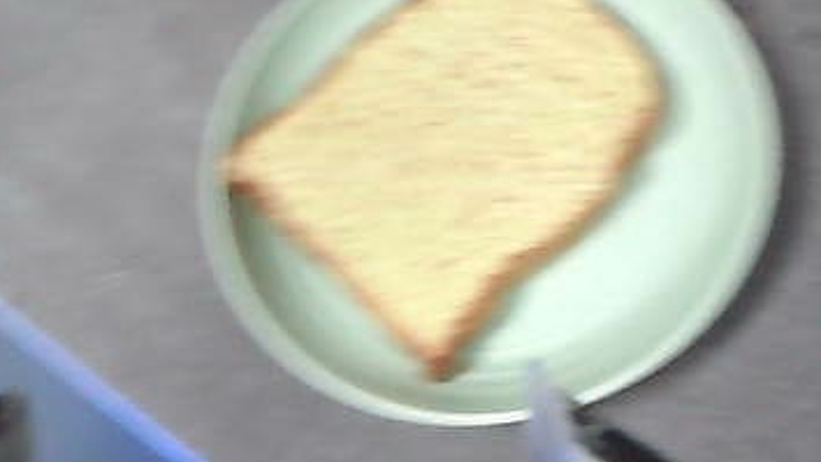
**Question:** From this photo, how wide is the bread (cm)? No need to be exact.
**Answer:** ~13 cm

